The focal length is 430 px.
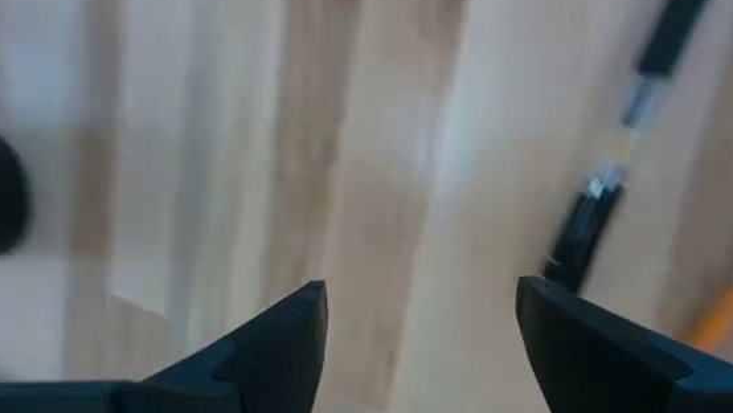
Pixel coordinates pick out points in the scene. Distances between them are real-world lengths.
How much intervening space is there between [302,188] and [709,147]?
6.28 inches

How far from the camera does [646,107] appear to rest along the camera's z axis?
149 mm

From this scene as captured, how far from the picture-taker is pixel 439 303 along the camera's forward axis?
0.595 feet

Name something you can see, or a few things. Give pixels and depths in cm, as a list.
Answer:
- black pen (609, 179): 15.5 cm

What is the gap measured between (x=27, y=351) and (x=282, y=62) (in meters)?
0.26

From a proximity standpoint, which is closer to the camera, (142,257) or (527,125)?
(527,125)

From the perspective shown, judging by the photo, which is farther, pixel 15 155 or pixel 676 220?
pixel 15 155

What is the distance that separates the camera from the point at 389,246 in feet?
0.62

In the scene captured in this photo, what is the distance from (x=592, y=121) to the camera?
15.6cm

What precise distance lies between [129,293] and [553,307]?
241 mm

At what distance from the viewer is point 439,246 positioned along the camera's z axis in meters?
0.18

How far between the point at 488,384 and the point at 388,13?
16.1cm

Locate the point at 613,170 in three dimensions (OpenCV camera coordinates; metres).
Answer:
(0.090, -0.013, 0.154)

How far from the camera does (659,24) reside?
145 mm

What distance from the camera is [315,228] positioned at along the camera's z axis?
20.1cm

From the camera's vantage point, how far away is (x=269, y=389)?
0.07 metres

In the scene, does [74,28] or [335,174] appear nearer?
[335,174]

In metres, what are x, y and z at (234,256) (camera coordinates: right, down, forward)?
(-0.067, 0.025, 0.219)
